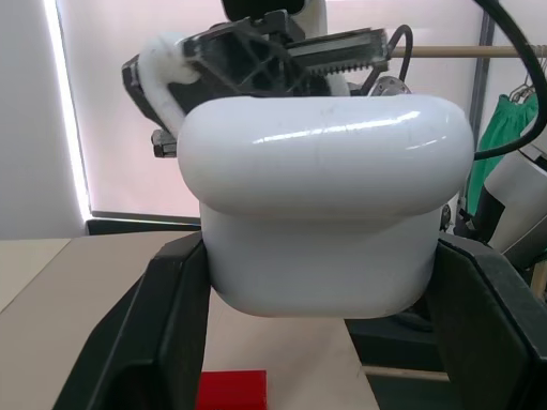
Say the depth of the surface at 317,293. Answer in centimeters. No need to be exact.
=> 9 cm
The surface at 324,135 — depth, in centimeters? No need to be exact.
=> 7 cm
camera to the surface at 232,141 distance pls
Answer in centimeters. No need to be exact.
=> 7 cm
